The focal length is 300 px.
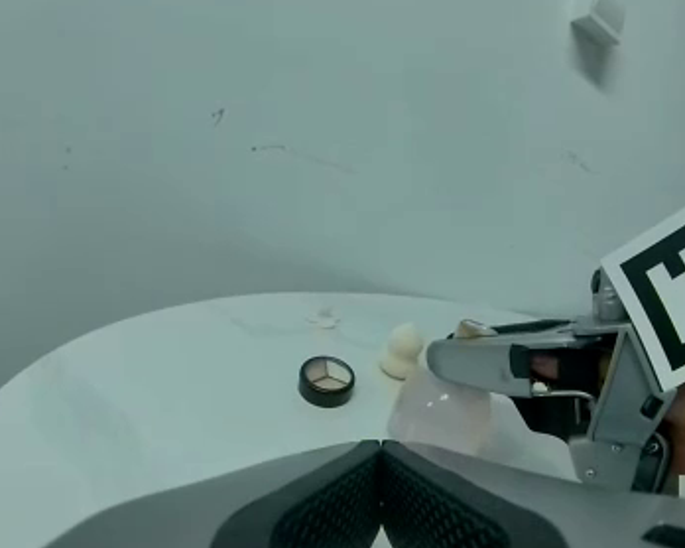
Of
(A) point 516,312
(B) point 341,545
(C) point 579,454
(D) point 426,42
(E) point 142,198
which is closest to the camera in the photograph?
(B) point 341,545

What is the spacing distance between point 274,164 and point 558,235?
517mm

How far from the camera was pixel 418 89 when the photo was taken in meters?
0.379

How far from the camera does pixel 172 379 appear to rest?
0.760 feet

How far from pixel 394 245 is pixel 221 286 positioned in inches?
11.27

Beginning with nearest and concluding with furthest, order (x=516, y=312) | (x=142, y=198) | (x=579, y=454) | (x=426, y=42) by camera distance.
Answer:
1. (x=579, y=454)
2. (x=426, y=42)
3. (x=142, y=198)
4. (x=516, y=312)

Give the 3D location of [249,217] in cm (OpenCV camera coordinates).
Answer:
(-13.8, -8.3, 43.3)

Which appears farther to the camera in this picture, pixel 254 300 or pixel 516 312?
pixel 516 312

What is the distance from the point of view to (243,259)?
0.456 m

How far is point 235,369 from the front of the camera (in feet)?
0.871

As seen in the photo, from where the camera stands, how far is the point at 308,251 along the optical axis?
45.9 centimetres

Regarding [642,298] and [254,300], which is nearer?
[642,298]

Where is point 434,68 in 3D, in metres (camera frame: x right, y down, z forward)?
(0.123, -0.296, 0.367)

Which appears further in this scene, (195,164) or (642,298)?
(195,164)

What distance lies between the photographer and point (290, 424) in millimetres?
231

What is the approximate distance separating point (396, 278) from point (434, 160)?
19.8 centimetres

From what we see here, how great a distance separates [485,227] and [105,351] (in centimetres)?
53.2

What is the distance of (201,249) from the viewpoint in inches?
17.52

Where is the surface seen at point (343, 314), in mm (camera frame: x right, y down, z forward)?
(1, 53, 388)

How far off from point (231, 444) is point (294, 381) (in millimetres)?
86

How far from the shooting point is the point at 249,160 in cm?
40.2

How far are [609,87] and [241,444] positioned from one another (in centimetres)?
75.6

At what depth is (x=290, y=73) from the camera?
36.2cm
